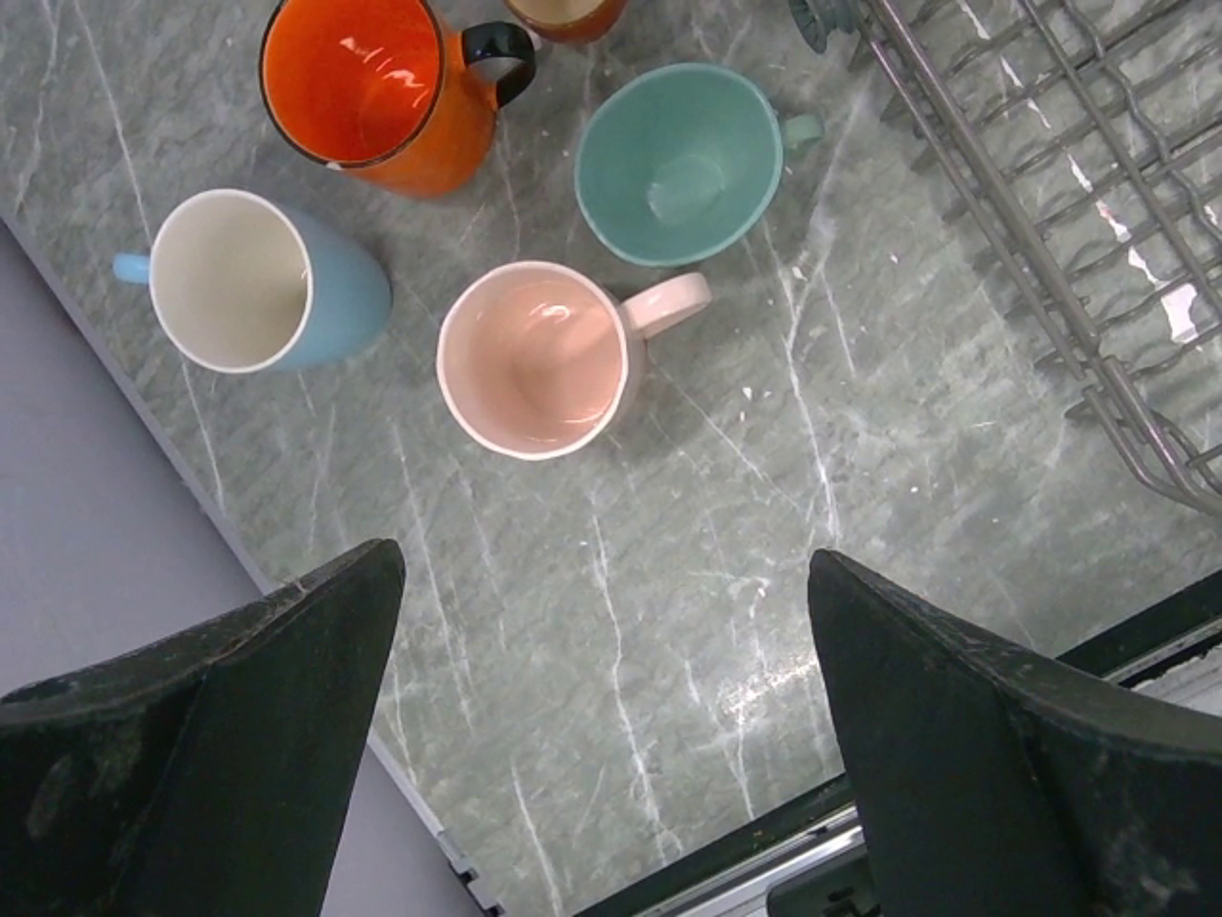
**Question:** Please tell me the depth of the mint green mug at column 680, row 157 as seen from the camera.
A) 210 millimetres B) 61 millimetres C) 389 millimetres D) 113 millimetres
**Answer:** C)

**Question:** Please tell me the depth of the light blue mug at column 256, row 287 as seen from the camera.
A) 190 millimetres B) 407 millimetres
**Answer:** B)

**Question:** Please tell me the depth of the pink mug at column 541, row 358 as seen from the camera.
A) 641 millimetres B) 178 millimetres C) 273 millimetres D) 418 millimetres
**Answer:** D)

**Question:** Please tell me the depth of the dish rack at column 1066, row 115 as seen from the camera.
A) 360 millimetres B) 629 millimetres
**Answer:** A)

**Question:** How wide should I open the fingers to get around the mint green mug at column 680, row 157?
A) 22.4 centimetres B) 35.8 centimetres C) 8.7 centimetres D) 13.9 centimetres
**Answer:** C)

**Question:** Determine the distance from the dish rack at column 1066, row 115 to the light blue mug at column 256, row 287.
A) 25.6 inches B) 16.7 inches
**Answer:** B)

